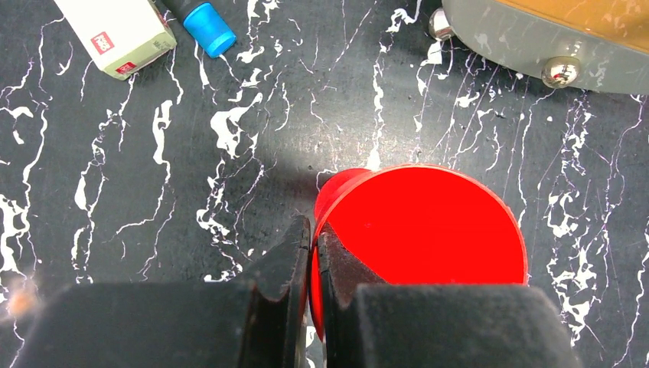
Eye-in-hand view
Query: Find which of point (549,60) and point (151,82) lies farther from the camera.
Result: point (151,82)
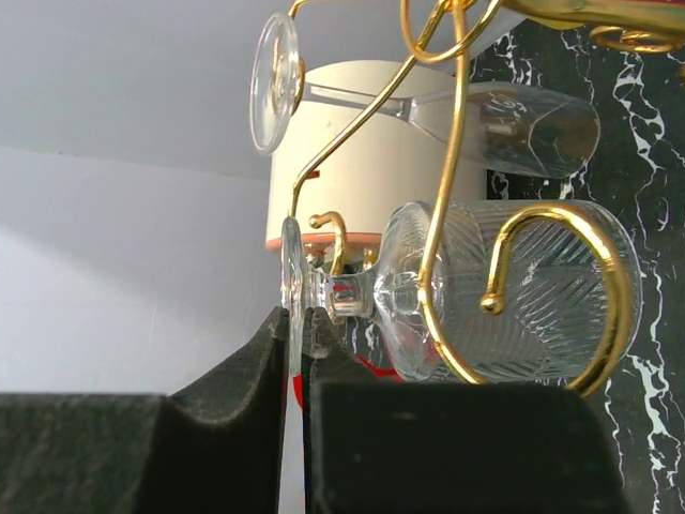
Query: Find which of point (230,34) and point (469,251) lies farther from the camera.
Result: point (230,34)
